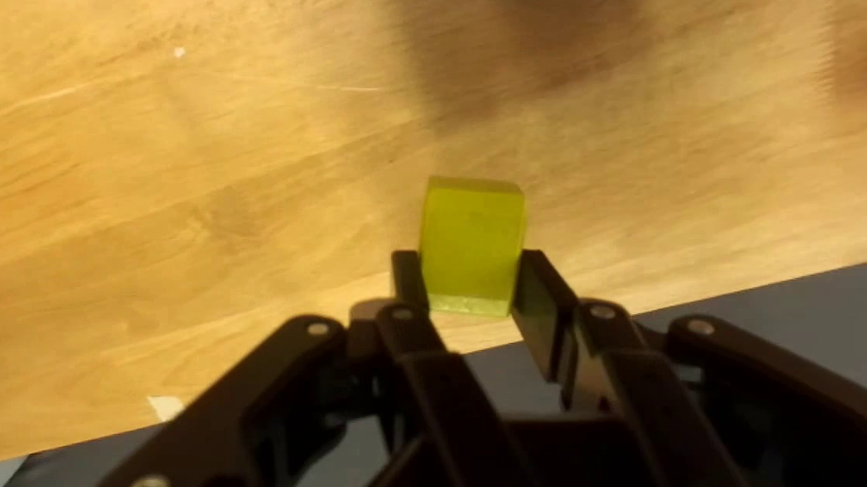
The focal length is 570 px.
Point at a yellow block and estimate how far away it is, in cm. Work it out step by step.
Location: (472, 242)
Edges: (420, 242), (520, 251)
Span in the image = √((520 - 420)² + (251 - 242)²) = 100 px
Physical span ≈ 2.8 cm
Depth = focal length · physical span / span in the image = 570 · 2.8 / 100 = 16.0 cm
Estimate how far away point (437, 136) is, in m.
0.265
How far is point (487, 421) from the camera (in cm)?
8.5
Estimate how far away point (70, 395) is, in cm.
39.0
